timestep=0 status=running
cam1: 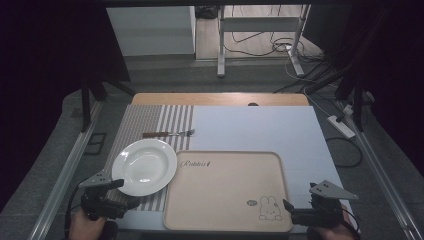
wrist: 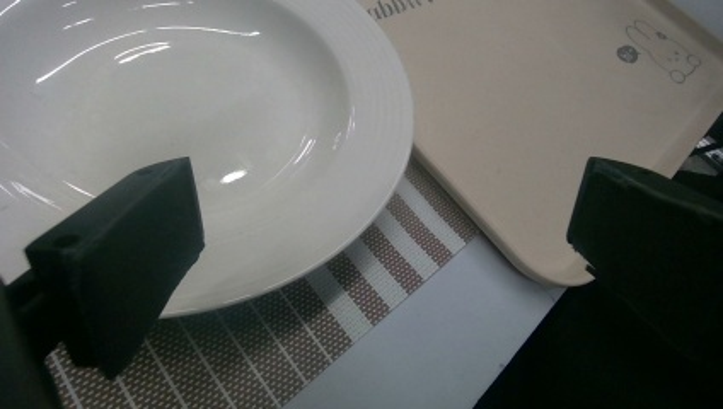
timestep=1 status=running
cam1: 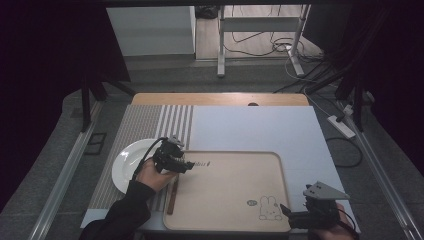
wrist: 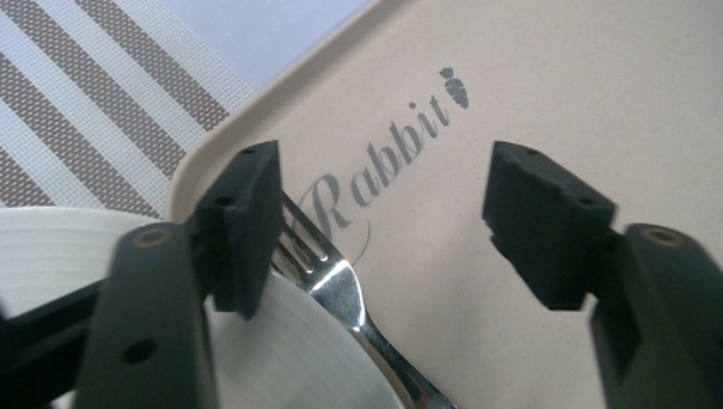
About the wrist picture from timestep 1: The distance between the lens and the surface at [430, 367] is 128 millimetres.
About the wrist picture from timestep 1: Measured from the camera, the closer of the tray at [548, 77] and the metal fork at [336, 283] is the metal fork.
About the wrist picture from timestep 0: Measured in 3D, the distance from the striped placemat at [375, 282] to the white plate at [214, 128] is 108 millimetres.
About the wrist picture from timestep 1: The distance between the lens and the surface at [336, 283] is 134 millimetres.
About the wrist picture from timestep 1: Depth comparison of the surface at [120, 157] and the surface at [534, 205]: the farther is the surface at [120, 157].
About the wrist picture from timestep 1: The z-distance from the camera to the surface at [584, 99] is 161 millimetres.
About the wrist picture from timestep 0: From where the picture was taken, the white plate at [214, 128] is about 182 millimetres away.
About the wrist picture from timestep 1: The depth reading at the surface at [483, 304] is 136 millimetres.
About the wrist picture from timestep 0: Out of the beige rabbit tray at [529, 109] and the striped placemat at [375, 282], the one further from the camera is the beige rabbit tray.
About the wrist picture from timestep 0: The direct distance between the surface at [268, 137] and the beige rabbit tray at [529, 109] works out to 179 millimetres.
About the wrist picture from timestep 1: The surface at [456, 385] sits 128 millimetres from the camera.
